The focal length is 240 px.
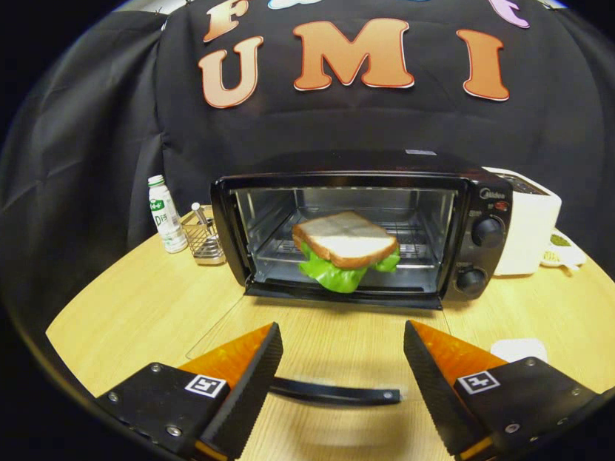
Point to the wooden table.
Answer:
(121, 322)

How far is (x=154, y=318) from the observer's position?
0.30 meters

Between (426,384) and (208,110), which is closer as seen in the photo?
(426,384)

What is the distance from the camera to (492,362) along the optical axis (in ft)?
0.23

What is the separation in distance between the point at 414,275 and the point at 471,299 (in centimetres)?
8.4

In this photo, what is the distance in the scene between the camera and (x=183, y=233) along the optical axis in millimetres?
479

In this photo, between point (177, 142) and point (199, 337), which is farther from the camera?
point (177, 142)

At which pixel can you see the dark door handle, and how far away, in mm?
(337, 394), 154 mm

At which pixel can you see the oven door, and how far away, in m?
(315, 352), 0.231 m

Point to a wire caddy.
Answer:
[205,238]

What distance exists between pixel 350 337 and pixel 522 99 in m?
0.81

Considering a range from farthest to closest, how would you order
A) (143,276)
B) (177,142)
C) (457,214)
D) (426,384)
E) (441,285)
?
(177,142) → (143,276) → (441,285) → (457,214) → (426,384)

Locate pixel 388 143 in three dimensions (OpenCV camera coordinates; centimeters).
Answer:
(21.6, -27.6, 59.6)

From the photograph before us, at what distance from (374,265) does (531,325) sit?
0.24 metres

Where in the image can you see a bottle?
(166, 215)

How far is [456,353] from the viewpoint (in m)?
0.09

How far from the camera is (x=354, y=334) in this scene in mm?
245

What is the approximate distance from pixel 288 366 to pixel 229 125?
0.79 metres

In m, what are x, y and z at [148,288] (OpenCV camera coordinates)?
(-0.299, 0.121, 0.365)

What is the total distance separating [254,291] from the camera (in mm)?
289

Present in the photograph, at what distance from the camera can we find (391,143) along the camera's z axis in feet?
1.95

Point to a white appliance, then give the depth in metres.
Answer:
(528,226), 0.230 metres

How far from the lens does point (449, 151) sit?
21.57 inches
